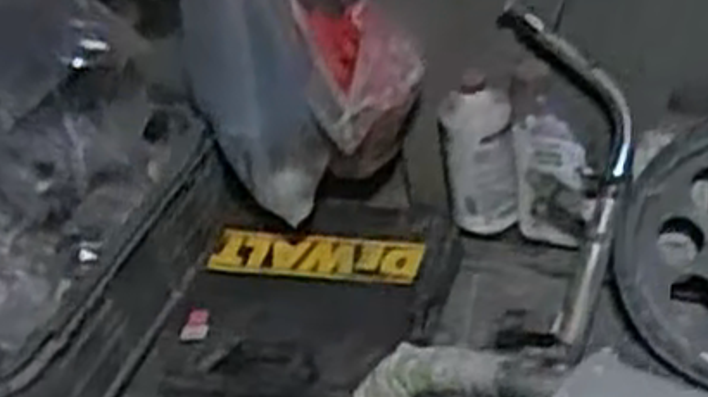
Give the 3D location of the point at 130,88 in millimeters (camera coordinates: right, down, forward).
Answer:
(-249, -122, 1523)

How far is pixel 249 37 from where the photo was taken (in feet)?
4.90

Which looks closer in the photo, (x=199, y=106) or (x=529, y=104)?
(x=529, y=104)

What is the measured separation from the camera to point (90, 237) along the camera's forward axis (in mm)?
1554

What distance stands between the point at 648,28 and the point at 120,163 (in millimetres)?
640

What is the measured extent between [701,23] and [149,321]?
2.357ft

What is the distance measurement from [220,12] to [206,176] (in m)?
0.21

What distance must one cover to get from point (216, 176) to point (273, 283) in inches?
5.60

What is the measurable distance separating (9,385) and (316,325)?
337 mm

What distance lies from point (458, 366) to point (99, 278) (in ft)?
3.49

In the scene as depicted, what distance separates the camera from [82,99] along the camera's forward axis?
154.4 centimetres

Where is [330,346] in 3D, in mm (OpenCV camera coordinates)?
(-26, 165, 1487)

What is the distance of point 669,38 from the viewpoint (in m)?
1.53

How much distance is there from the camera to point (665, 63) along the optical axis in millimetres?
1566

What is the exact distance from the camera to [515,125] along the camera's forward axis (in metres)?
1.48

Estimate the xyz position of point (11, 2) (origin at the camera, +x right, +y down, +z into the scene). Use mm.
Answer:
(-368, -211, 1481)

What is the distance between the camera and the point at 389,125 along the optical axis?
142.6cm

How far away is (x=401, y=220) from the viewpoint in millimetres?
1643

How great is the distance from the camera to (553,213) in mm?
1480
